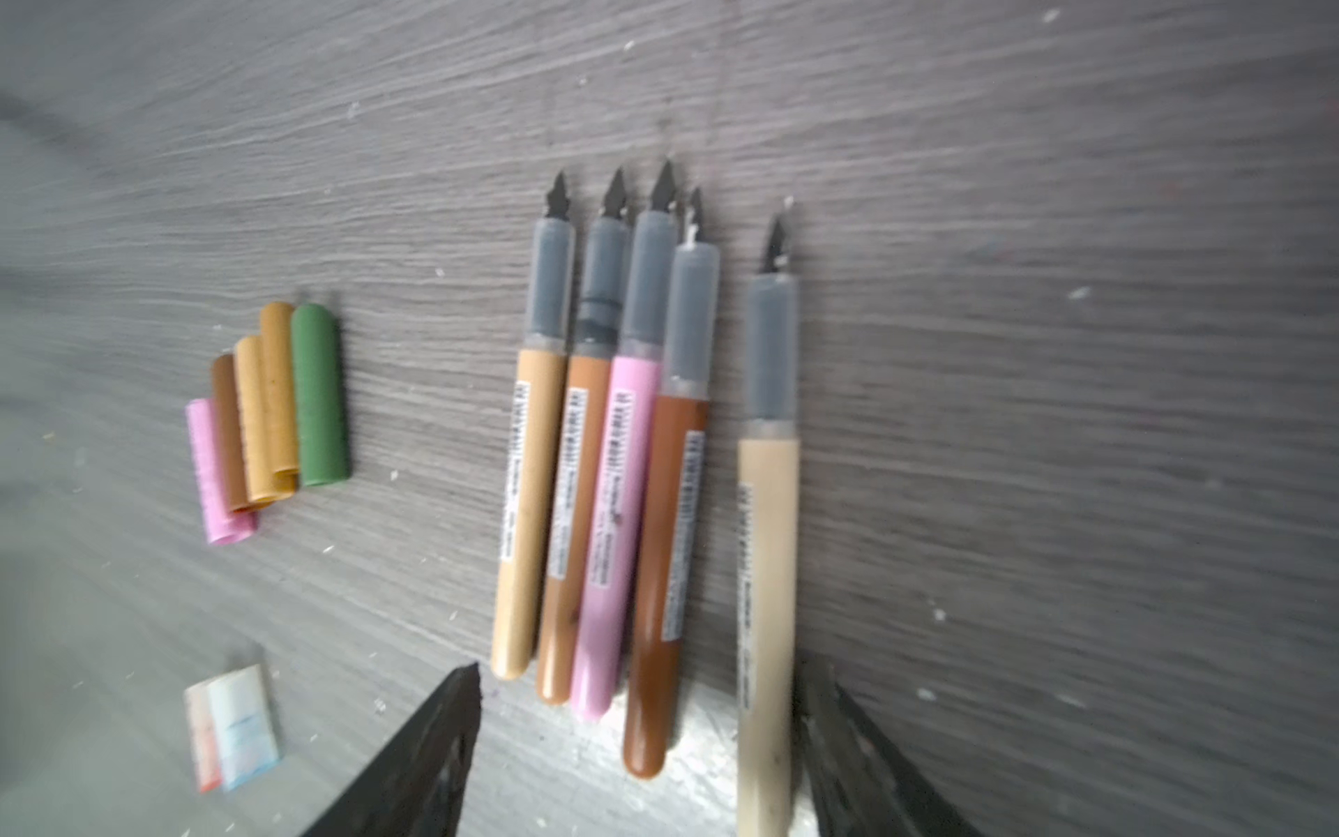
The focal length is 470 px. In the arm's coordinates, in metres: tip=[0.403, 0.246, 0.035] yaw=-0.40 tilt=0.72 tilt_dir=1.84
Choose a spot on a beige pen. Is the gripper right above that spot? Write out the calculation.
Beige pen: pixel (768, 543)
Going straight down, the gripper lands at: (652, 675)
Offset right in the image ≈ 0.025 m
Offset up in the image ≈ 0.028 m
Image right, in the arm's axes = (cos(yaw), sin(yaw)) = (cos(-0.40), sin(-0.40)) = (0.921, -0.389)
Image up, in the arm's axes = (-sin(yaw), cos(yaw)) = (0.389, 0.921)
Move = offset right × image right + offset up × image up = 0.025 × (0.921, -0.389) + 0.028 × (0.389, 0.921) = (0.034, 0.016) m
New position = tip + move = (0.403, 0.246) + (0.034, 0.016) = (0.437, 0.262) m
Length of the move = √(0.034² + 0.016²) = 0.038 m
Lined up (within 0.02 m)? 0.038 ≥ 0.02, so no
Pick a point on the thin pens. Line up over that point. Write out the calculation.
Thin pens: pixel (609, 471)
Going straight down, the gripper lands at: (652, 675)
Offset right in the image ≈ -0.010 m
Offset up in the image ≈ 0.041 m
Image right, in the arm's axes = (cos(yaw), sin(yaw)) = (cos(-0.40), sin(-0.40)) = (0.921, -0.389)
Image up, in the arm's axes = (-sin(yaw), cos(yaw)) = (0.389, 0.921)
Move = offset right × image right + offset up × image up = -0.010 × (0.921, -0.389) + 0.041 × (0.389, 0.921) = (0.007, 0.042) m
New position = tip + move = (0.403, 0.246) + (0.007, 0.042) = (0.410, 0.288) m
Length of the move = √(0.007² + 0.042²) = 0.043 m
Lined up before the move (within 0.02 m)? 0.043 ≥ 0.02, so no
